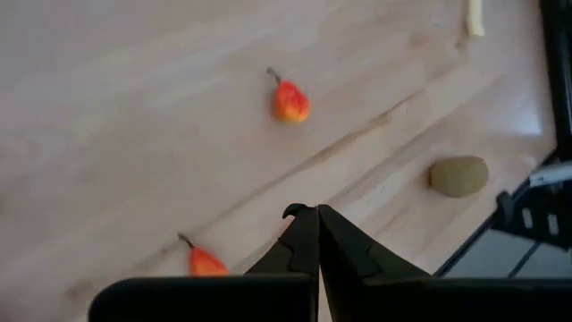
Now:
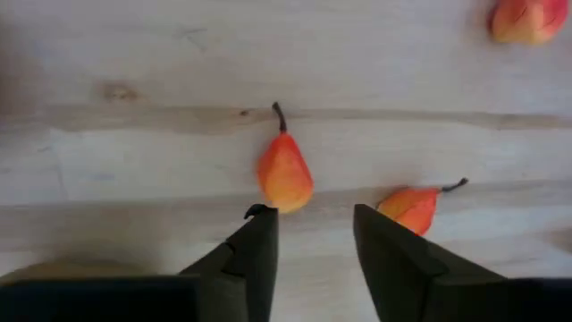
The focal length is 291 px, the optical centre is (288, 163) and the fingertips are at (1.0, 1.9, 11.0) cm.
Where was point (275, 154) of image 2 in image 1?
[195, 265]
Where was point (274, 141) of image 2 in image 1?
[192, 256]
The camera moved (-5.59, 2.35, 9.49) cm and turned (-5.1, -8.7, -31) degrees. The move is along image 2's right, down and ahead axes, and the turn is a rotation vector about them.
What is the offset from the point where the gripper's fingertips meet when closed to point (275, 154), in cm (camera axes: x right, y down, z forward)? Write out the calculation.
Same point in image 1: (195, 265)
Lens distortion: small
Without the rotation = (195, 265) rotated by (5.1, 8.7, 31) degrees = (211, 187)
Disparity in x = 211 - 275 = -64 px
Pixels from centre = 211 - 288 = -77 px
Depth = (focal length · move right - pixels from centre · move ahead) / disparity = (291 · (-5.59) - (-77) · 9.49) / (-64) = (-1626.69 - (-730.73)) / (-64) = -895.96 / (-64) = 14.0 cm
Right of the camera = (x - centre x) · depth / focal length = (275 - 288) · 14.0 / 291 = -0.6 cm
Down from the camera = (y - centre y) · depth / focal length = (154 - 163) · 14.0 / 291 = -0.4 cm
Offset = (right, down, depth) - fingertips = (-0.6, -0.4, 14.0) - (1.0, 1.9, 11.0) = (-1.6, -2.3, 3.0) cm
Would closing now pinch that exact spot? no
